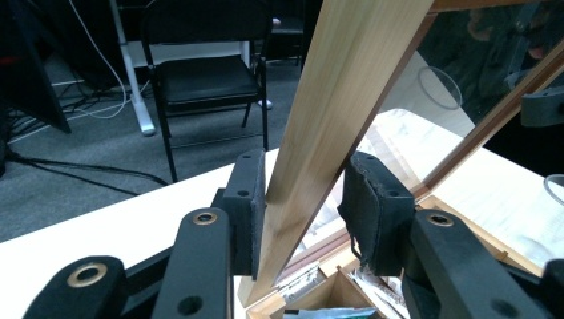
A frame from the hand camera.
camera distance difference the surface at <290, 75> vs the surface at <228, 138>: 0.78 meters
the surface at <141, 79> camera range: 1.90 meters
farther one between the surface at <190, 89> and the surface at <27, 16>: The surface at <27, 16>
the surface at <228, 138> to the surface at <190, 89> dist: 0.49 meters
the surface at <35, 184> → the surface at <290, 75> length: 1.79 meters
depth order the surface at <115, 250> vs the surface at <35, 184> - farther: The surface at <35, 184>
